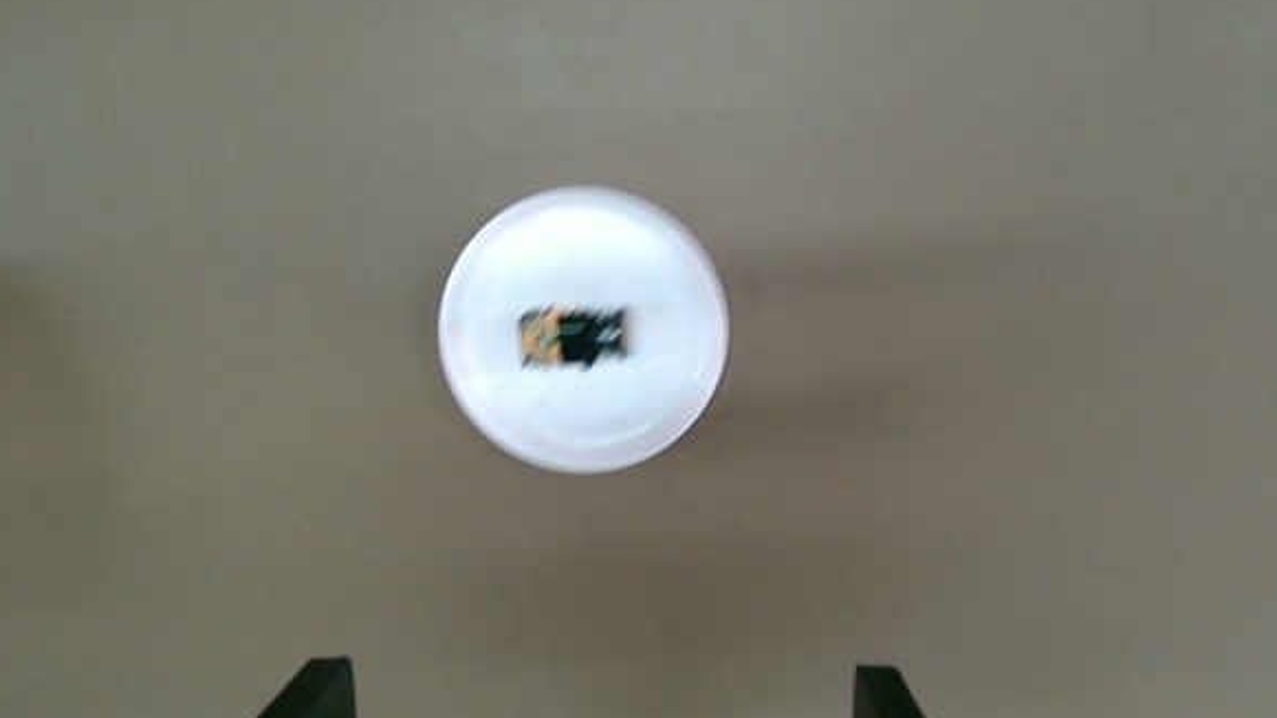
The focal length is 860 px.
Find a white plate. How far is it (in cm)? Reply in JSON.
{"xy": [663, 406], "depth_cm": 56.6}
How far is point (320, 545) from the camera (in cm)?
60.6
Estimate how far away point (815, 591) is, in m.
0.607
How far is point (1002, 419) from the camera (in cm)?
57.4
